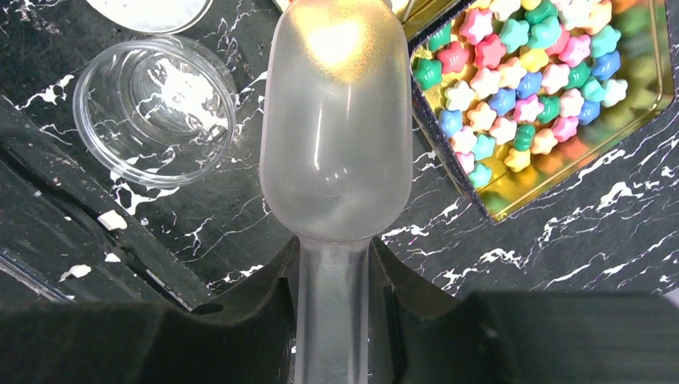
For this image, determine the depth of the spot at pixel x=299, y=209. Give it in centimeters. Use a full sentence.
Seen from the camera, the spot at pixel x=299, y=209 lies at a depth of 11.9 centimeters.

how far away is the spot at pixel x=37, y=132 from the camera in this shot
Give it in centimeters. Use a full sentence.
From where the picture was taken, the spot at pixel x=37, y=132 is about 24.5 centimeters away.

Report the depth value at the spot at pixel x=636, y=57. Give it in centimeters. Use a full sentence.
Looking through the camera, the spot at pixel x=636, y=57 is about 28.2 centimeters away.

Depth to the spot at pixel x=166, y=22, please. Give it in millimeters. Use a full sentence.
The camera is separated from the spot at pixel x=166, y=22 by 215 millimeters.

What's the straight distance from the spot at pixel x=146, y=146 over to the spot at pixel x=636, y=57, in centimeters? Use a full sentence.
distance from the spot at pixel x=146, y=146 to the spot at pixel x=636, y=57 is roughly 39.6 centimeters

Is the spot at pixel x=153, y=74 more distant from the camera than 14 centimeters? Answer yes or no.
yes

